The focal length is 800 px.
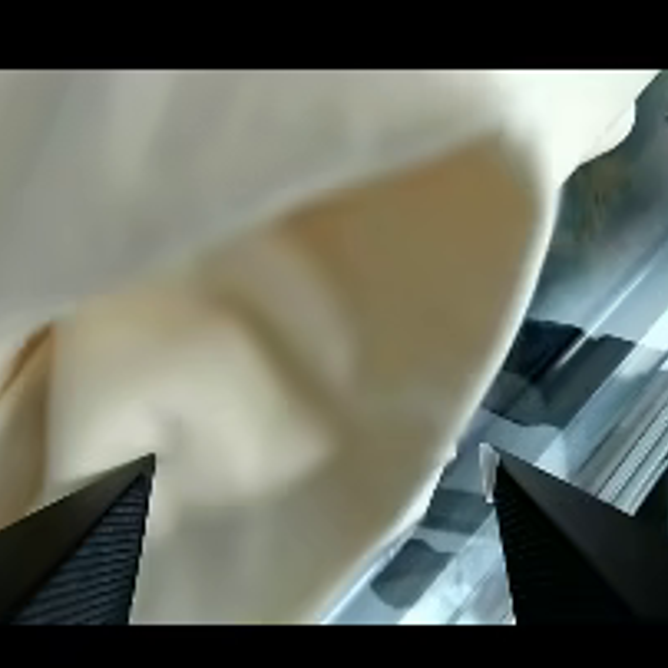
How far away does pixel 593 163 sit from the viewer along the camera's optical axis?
0.447m

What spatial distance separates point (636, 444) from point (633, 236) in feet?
0.485

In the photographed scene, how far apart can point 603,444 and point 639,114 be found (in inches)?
8.03

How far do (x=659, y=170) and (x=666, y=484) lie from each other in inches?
8.95

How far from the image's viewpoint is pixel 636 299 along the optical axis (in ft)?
1.717

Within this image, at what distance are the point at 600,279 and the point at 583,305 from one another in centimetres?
2.1

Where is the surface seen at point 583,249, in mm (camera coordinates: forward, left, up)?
(467, -145, 49)

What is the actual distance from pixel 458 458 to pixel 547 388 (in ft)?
0.269

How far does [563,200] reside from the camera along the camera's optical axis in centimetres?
43.5

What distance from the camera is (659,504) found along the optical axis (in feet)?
1.922

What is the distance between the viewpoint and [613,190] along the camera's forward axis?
0.472m

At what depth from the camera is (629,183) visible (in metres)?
0.486

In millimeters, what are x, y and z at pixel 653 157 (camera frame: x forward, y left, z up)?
(498, -197, 109)

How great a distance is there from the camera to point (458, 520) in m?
0.414

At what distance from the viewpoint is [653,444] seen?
56.0 centimetres

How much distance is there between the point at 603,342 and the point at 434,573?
0.636 feet

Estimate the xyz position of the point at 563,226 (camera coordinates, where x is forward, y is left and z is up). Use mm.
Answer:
(444, -127, 59)

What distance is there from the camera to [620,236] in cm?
49.6
